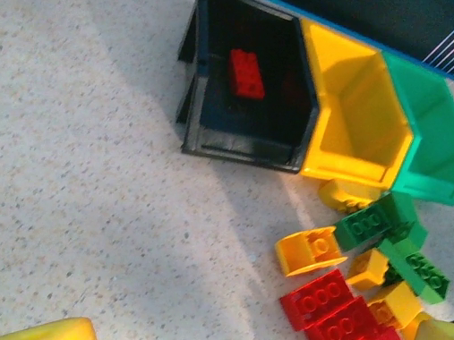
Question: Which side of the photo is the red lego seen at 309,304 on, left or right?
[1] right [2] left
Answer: [1] right

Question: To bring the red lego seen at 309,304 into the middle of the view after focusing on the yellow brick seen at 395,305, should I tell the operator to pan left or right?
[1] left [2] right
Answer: [1] left

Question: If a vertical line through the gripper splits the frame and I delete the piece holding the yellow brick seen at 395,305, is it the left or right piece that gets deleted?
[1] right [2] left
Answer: [1] right

